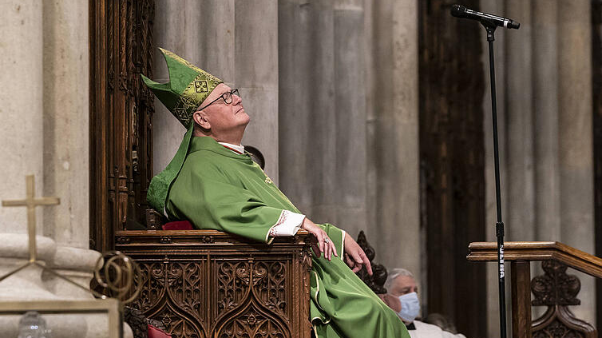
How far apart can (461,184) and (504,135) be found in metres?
0.56

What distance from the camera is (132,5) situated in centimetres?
1207

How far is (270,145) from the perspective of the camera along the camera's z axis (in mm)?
15569

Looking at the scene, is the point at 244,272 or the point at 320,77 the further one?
the point at 320,77

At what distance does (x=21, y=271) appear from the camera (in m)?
7.85

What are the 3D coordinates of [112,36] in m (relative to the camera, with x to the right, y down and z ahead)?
(-0.86, -0.60, 11.16)

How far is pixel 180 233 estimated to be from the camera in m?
10.0

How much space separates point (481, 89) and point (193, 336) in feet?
37.1

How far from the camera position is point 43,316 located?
307 inches

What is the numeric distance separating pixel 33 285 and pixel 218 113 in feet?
11.4

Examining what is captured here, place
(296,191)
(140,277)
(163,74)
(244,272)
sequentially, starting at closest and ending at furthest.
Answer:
(140,277)
(244,272)
(163,74)
(296,191)

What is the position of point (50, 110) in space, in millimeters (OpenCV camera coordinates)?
(-876, -204, 8591)

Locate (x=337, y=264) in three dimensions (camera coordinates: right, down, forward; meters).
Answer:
(0.16, 0.43, 10.99)

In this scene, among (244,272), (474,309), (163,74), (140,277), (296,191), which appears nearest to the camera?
(140,277)

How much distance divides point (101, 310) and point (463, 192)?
48.4 ft

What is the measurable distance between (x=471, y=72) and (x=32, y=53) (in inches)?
511

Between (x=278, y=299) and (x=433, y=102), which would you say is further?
(x=433, y=102)

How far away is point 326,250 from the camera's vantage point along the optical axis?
32.8 ft

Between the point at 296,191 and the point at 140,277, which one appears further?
the point at 296,191

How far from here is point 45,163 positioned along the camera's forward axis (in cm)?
853

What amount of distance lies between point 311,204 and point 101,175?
6718 mm

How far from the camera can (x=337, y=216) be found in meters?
17.0

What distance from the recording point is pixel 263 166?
14523 millimetres
